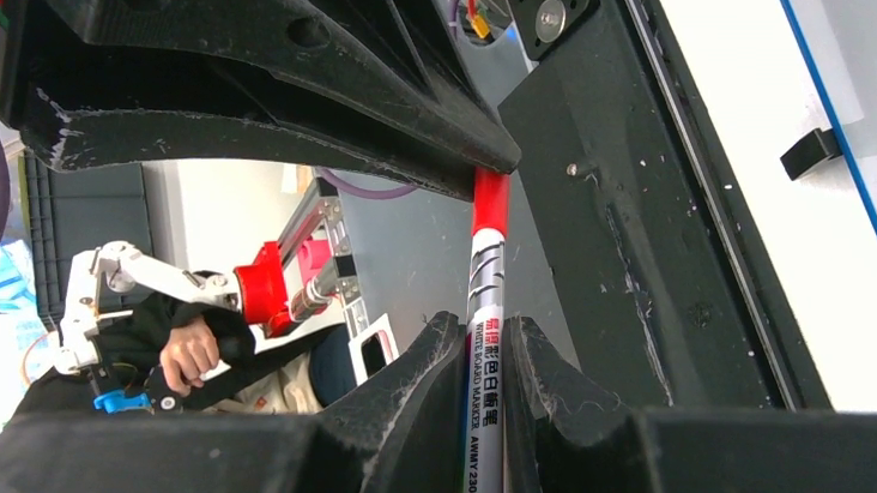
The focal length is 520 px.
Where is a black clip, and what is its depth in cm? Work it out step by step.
Position in the image: (811, 152)
Opposite edges: (783, 166), (835, 138)
Size in the image = √((835 − 783)² + (166 − 138)²) = 59 px
Actual size ≈ 2.4 cm
Distance = focal length × actual size ÷ size in the image = 520 × 2.4 ÷ 59 = 21.2 cm
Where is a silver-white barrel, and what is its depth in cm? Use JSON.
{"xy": [484, 318], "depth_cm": 13.7}
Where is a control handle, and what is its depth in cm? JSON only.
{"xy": [164, 400], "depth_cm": 70.2}
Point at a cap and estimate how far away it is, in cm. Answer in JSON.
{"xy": [490, 204], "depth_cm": 16.5}
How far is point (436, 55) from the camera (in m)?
0.169
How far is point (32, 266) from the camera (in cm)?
172.5
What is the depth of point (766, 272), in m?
0.274
